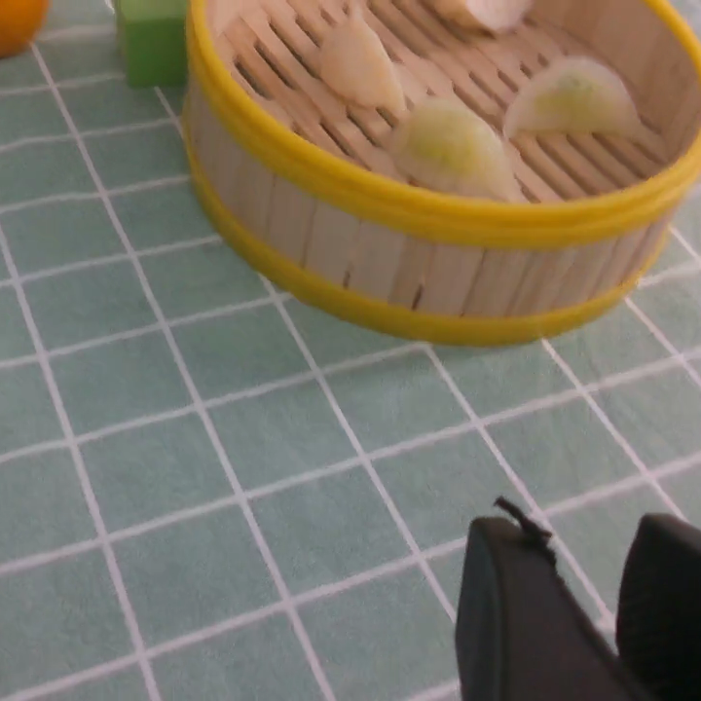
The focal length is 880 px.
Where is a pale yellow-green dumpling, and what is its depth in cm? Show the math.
Location: (575, 100)
Endpoints: (578, 133), (581, 58)
Apparent span = √((581 - 578)² + (133 - 58)²) = 75 px
Physical span ≈ 3.2 cm
Depth = focal length × physical span / apparent span = 880 × 3.2 / 75 = 37.5 cm
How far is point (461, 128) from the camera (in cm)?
35.3
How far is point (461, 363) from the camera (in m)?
0.348
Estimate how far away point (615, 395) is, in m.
0.344
